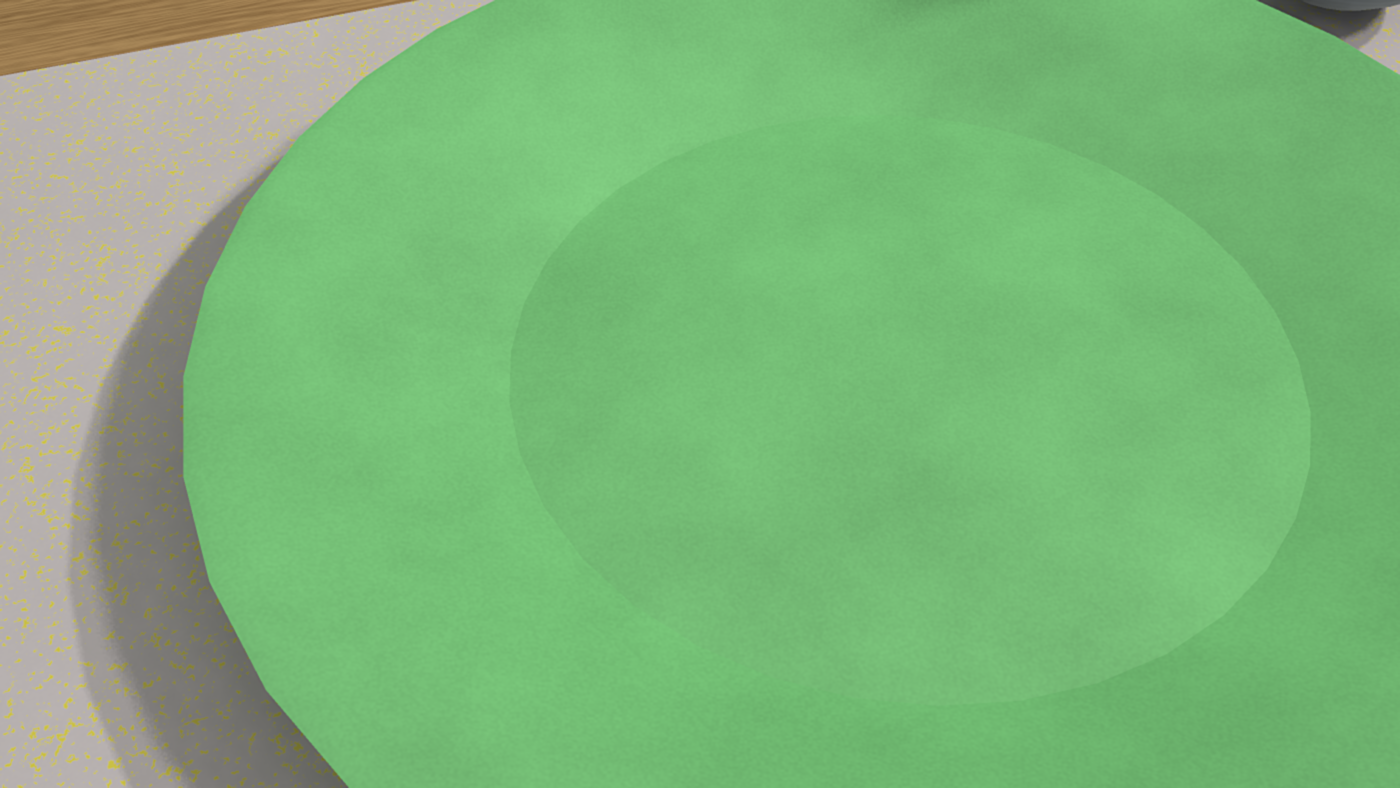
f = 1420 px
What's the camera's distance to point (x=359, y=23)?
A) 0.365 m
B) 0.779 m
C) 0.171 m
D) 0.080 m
A) 0.365 m
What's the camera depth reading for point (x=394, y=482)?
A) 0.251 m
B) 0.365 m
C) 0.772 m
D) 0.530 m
A) 0.251 m
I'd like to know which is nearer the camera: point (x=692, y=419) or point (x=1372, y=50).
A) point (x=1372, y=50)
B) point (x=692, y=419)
B) point (x=692, y=419)
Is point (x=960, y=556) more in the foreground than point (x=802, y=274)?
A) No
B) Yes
B) Yes
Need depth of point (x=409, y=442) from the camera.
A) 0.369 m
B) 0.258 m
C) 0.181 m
B) 0.258 m
